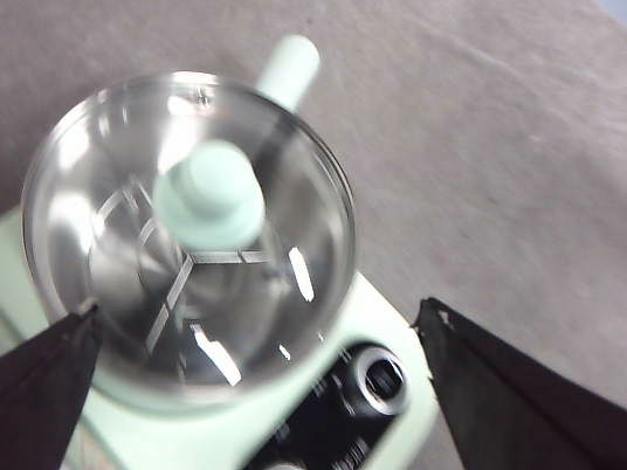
Q1. How wide does the lid at (84, 221) measure, in inches? Roughly is fine.
A1. I'd say 6 inches.

